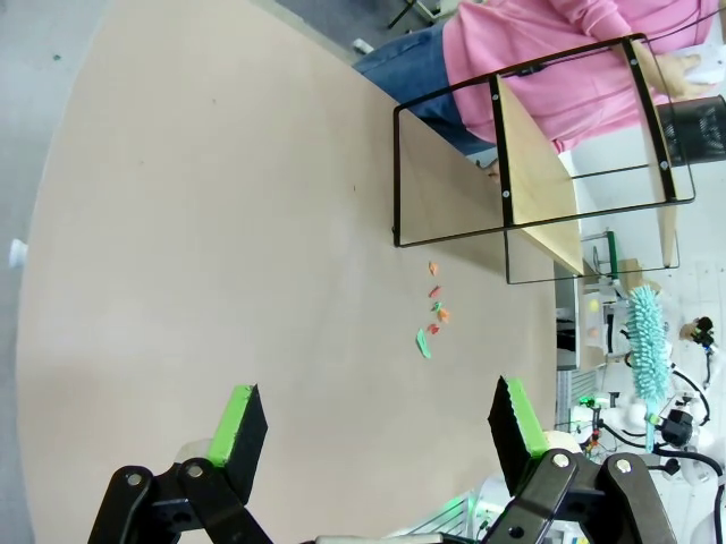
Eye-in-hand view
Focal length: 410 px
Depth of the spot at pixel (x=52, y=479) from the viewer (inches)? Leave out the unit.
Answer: 7.1
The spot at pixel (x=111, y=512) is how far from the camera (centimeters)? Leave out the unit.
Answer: 7.3
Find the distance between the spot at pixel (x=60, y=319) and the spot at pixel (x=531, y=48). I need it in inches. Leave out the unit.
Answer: 26.7
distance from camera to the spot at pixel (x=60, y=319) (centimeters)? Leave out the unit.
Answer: 20.5
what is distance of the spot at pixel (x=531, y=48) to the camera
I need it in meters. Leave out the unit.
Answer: 0.526
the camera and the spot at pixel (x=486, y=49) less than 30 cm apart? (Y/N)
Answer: N
